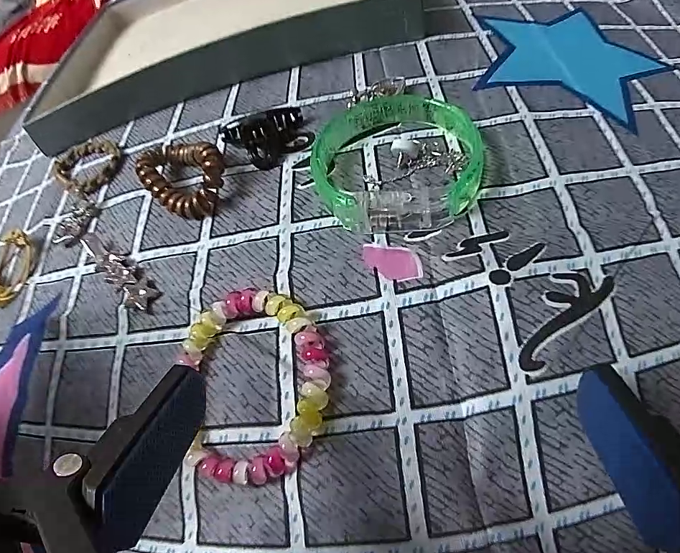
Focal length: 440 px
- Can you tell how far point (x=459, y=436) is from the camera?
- 12.8 centimeters
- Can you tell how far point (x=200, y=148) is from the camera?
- 20.4 centimeters
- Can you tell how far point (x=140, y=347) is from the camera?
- 17.3 centimeters
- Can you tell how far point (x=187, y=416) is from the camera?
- 10.2 centimeters
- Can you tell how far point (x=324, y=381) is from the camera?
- 14.5 centimeters
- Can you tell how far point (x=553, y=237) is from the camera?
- 15.4 centimeters
